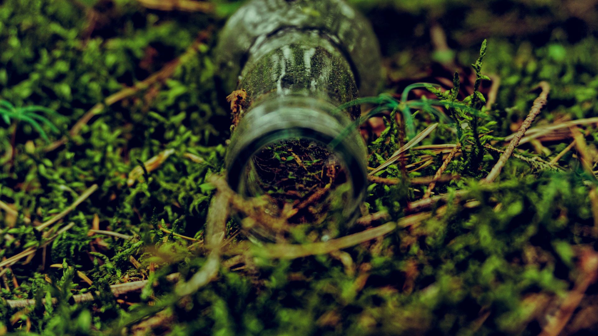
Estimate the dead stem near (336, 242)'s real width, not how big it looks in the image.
0.2 centimetres.

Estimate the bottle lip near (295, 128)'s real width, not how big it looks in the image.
2.7 centimetres.

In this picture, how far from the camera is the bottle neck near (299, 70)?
12.0 centimetres.

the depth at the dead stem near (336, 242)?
10.7 centimetres.

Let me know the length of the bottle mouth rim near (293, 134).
2.7 centimetres.

